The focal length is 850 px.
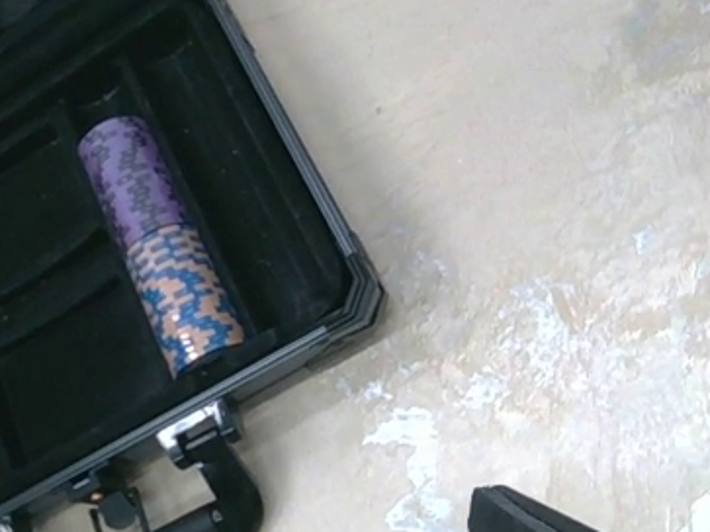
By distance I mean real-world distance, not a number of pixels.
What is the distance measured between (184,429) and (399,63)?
21.3 centimetres

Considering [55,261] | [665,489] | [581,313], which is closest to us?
[665,489]

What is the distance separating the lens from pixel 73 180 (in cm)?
46.1

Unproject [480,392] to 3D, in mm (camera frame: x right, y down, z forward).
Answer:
(55, 57, 392)

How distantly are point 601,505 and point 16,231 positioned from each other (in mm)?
332

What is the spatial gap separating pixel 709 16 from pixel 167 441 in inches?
12.27

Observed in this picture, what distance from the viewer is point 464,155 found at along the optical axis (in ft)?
1.385

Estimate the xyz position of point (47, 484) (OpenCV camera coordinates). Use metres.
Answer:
(-0.141, 0.100, 0.372)

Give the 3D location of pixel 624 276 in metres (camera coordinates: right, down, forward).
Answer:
(0.116, 0.005, 0.391)

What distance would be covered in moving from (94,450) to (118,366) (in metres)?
0.055

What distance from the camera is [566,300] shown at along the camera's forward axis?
1.294ft

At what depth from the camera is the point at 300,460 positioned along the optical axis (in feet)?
1.320

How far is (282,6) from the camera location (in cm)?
46.6

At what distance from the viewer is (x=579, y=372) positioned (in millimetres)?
385

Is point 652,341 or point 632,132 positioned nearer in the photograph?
point 652,341

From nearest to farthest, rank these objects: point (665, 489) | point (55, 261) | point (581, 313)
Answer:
point (665, 489) → point (581, 313) → point (55, 261)

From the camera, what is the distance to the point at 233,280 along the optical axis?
403 millimetres

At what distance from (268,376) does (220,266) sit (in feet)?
0.209

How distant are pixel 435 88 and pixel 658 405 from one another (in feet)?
0.594

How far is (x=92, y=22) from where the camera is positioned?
43.2cm

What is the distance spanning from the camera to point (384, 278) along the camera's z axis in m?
0.416

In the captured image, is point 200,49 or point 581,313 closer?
point 581,313

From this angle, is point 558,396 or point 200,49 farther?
point 200,49
